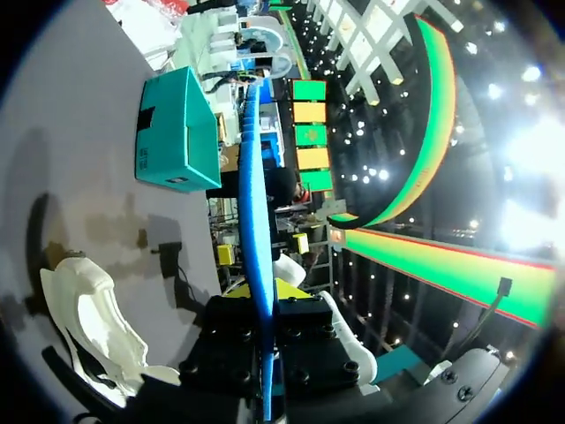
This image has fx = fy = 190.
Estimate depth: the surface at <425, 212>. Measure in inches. 152.8
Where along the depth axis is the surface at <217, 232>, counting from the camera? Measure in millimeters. 2742
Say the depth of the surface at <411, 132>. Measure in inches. 142.9
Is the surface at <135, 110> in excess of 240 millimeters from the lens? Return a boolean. True
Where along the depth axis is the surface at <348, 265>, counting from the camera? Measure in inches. 266.5
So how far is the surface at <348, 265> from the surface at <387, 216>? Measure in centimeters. 288.6
